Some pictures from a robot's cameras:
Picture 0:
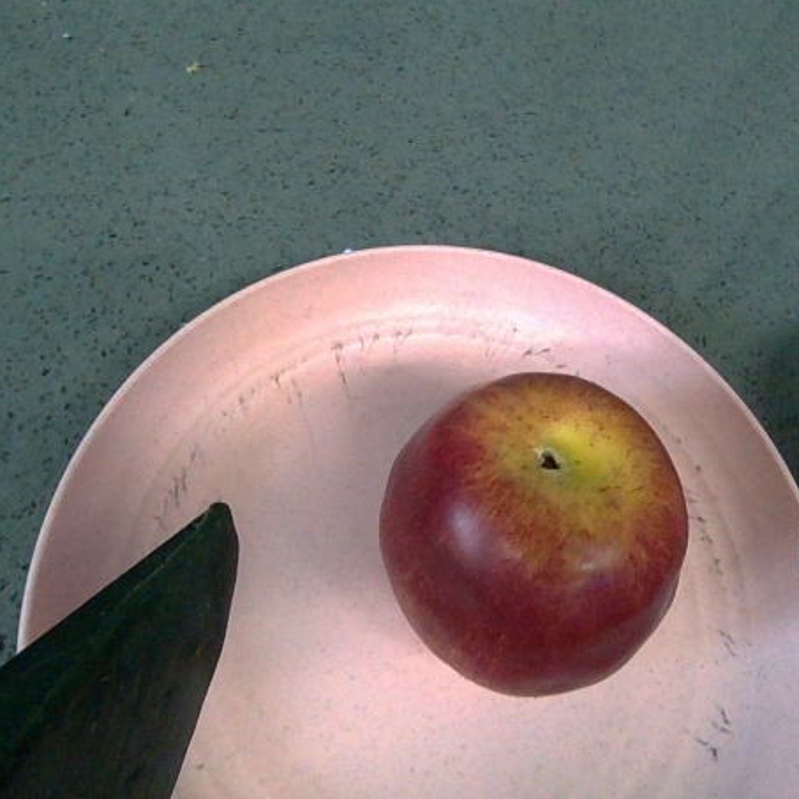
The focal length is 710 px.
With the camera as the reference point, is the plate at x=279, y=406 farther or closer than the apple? farther
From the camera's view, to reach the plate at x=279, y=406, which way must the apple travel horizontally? left
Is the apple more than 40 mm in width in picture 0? yes
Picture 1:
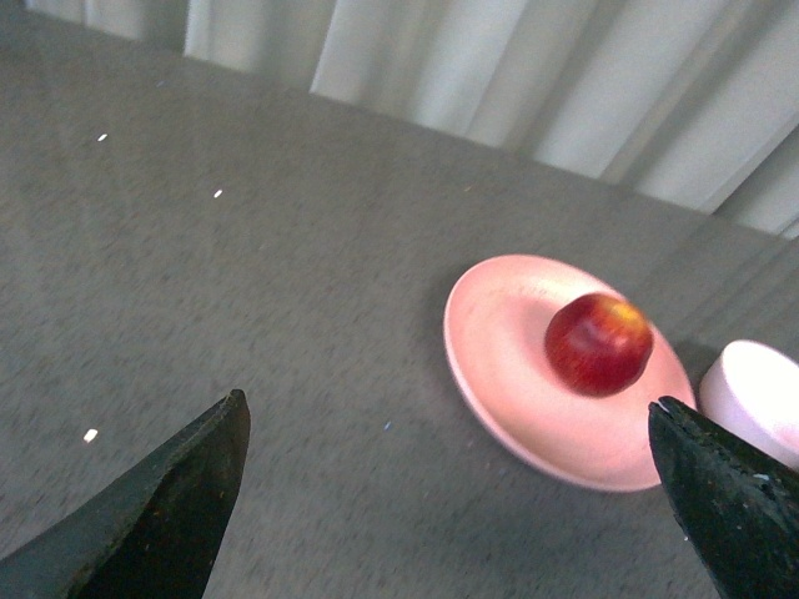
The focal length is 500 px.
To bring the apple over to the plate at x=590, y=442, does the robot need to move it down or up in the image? down
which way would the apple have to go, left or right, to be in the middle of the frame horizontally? left
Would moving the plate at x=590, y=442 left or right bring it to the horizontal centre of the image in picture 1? left
